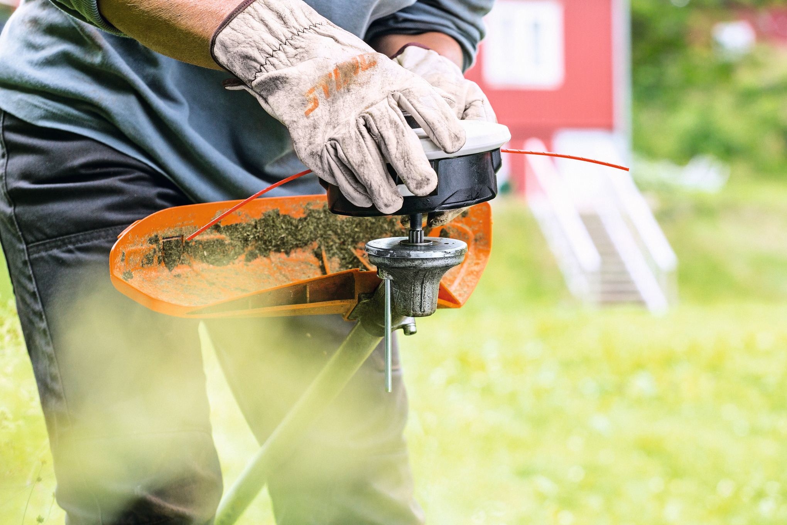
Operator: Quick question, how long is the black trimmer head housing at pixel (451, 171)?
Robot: 12.1 centimeters
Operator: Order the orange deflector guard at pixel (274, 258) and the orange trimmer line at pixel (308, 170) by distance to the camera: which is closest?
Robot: the orange trimmer line
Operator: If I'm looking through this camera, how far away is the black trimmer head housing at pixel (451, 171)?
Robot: 66.7 centimeters
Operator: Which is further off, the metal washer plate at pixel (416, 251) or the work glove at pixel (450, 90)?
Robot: the work glove
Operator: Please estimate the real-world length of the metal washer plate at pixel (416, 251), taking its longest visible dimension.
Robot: 6.6 centimeters
